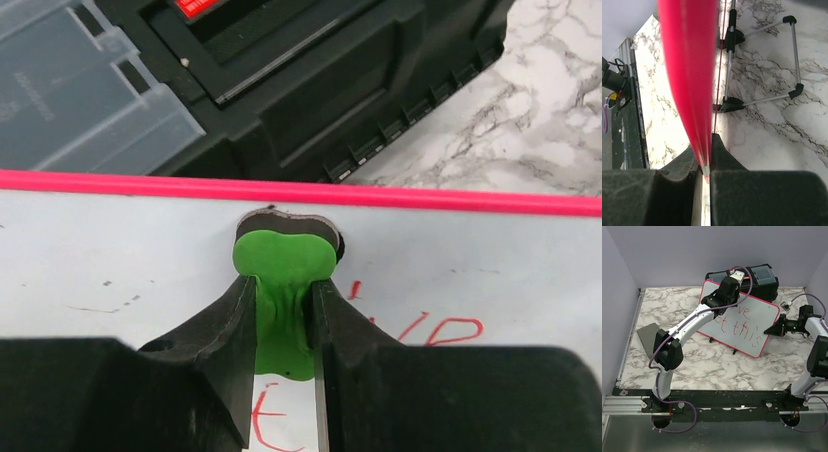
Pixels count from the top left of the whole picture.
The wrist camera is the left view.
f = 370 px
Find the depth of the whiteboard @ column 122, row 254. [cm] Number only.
15.0

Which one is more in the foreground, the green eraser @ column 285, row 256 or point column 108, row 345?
point column 108, row 345

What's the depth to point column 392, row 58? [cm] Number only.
22.3

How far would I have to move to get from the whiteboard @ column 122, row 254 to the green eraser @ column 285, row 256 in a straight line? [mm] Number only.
71

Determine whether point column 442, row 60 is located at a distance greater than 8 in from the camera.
Yes.

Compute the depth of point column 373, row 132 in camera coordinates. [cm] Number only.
27.3

